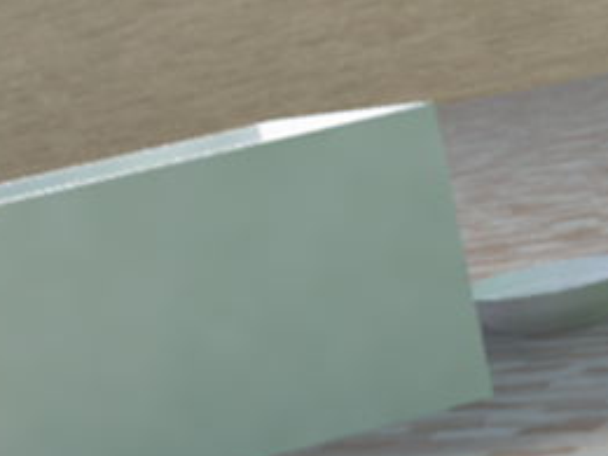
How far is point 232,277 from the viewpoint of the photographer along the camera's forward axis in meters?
0.909

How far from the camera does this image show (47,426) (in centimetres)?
87.8

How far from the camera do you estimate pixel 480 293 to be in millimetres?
1166

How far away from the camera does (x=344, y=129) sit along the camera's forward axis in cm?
92.7

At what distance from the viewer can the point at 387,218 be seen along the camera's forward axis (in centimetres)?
93.7

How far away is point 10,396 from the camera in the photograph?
87.2cm

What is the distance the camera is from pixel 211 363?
0.907 m

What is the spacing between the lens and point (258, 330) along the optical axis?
0.915 meters
